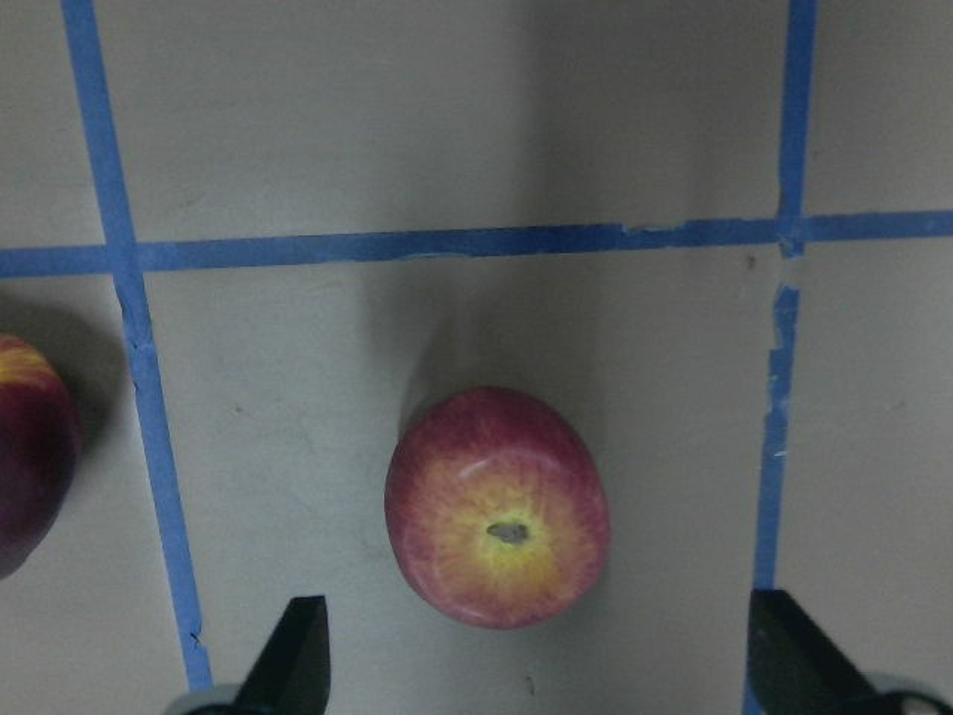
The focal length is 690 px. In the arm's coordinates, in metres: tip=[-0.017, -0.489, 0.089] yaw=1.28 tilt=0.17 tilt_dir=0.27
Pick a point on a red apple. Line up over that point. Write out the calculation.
Red apple: pixel (498, 505)
Going straight down, the gripper lands at: (506, 504)
Gap right in the image ≈ -0.003 m
Gap up in the image ≈ 0.000 m
Image right, in the arm's axes = (cos(yaw), sin(yaw)) = (cos(1.28), sin(1.28)) = (0.287, 0.958)
Image up, in the arm's axes = (-sin(yaw), cos(yaw)) = (-0.958, 0.287)
Move = gap right × image right + gap up × image up = -0.003 × (0.287, 0.958) + 0.000 × (-0.958, 0.287) = (-0.001, -0.003) m
Target = tip + move = (-0.017, -0.489) + (-0.001, -0.003) = (-0.018, -0.492) m
Length of the move = √((-0.001)² + (-0.003)²) = 0.003 m
Already lined up (within 0.02 m)? 0.003 < 0.02, so yes
